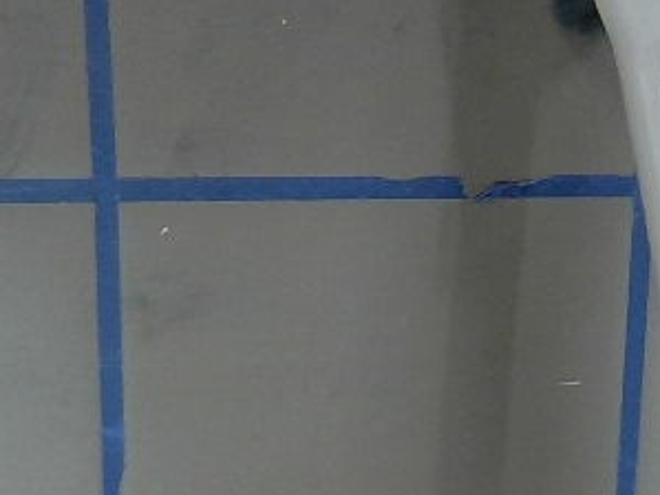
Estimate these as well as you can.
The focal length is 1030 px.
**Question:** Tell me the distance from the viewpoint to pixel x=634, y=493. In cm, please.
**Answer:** Approximately 47.7 centimetres.

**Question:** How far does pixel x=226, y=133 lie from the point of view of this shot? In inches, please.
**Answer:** Approximately 17.2 inches.

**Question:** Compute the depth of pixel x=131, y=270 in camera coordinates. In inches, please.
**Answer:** It's about 17.1 inches away.

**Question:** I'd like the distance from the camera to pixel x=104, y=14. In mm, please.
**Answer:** I'd say 426 millimetres.

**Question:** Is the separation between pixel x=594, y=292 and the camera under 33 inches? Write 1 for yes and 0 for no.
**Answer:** 1

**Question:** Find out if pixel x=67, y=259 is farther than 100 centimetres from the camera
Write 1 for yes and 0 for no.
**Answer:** 0

